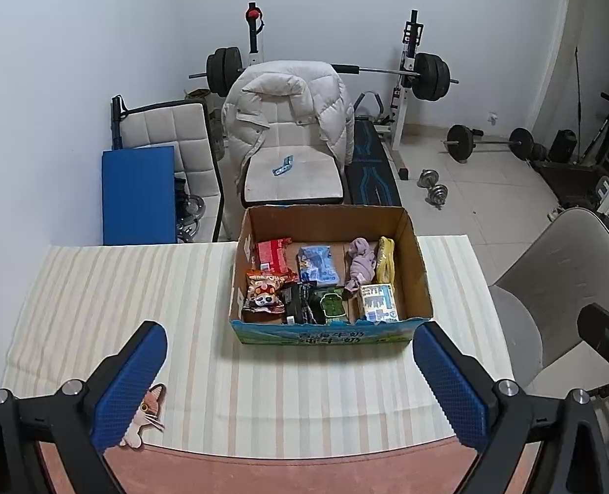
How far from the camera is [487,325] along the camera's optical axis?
537mm

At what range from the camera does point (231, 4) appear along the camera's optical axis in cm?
137.6

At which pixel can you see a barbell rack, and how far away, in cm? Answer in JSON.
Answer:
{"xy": [410, 73], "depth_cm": 148.3}

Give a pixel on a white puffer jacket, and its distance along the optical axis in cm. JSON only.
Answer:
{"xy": [333, 107], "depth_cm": 120.7}

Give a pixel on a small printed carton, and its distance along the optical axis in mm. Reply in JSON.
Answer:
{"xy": [379, 302], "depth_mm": 508}

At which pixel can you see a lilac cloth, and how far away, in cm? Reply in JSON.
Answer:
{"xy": [360, 262], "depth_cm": 56.5}

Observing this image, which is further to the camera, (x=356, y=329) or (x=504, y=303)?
(x=504, y=303)

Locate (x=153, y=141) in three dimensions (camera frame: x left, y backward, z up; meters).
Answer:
(0.572, -0.985, 0.393)

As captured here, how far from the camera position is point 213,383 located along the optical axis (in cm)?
46.8

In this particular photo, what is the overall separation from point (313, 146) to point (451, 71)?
1.35 metres

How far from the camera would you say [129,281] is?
58.1 cm

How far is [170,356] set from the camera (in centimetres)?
49.2

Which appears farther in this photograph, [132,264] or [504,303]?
[504,303]

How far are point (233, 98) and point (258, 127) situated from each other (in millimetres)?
179

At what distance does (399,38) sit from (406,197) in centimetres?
108.3

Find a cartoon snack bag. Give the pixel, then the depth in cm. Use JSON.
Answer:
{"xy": [264, 289], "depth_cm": 52.8}

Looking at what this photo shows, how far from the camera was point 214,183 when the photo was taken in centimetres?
112.8

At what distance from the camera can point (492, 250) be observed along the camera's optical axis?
148.8cm

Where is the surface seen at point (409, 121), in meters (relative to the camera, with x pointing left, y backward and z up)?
(-0.822, -2.086, 0.959)

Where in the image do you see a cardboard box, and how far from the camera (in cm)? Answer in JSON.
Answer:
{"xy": [416, 274], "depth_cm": 51.0}

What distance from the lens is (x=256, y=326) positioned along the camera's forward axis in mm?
435

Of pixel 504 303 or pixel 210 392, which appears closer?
pixel 210 392

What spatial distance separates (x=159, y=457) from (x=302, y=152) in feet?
4.17
